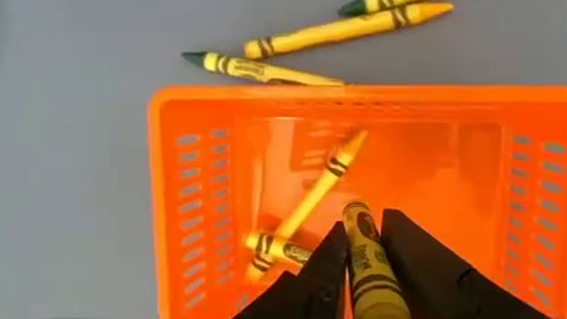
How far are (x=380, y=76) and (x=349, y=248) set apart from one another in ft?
0.44

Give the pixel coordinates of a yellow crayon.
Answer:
(371, 284)

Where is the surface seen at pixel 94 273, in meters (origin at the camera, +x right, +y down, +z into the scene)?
(-0.105, 0.064, 0.257)

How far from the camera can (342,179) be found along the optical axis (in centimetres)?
21.2

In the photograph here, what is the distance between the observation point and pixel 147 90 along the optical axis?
0.23m

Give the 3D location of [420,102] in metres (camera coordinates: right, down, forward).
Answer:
(0.046, -0.019, 0.151)

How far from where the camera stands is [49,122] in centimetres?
24.6

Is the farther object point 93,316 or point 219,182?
point 93,316

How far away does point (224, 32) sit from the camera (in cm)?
21.6

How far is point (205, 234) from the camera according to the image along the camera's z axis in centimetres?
19.9

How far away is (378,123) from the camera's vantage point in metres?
0.20

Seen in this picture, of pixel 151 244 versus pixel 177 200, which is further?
pixel 151 244

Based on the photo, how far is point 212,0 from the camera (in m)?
0.21

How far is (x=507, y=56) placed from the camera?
0.624 feet

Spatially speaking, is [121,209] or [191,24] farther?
[121,209]

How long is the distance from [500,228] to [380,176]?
58 mm

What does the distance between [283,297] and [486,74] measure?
0.545 ft
